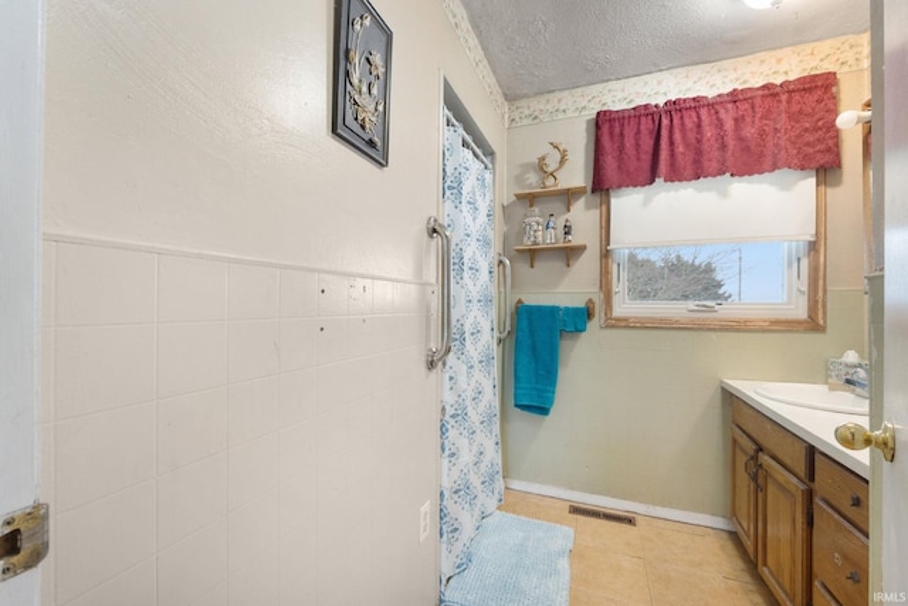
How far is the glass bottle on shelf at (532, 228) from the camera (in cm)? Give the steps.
Endpoints: (533, 207), (533, 244)
True size ≈ 23.2 cm
Apparent size = 244 − 207 = 37 px
Focal length ≈ 360 px
Depth = focal length × true size / apparent size = 360 × 23.2 / 37 = 225.7 cm
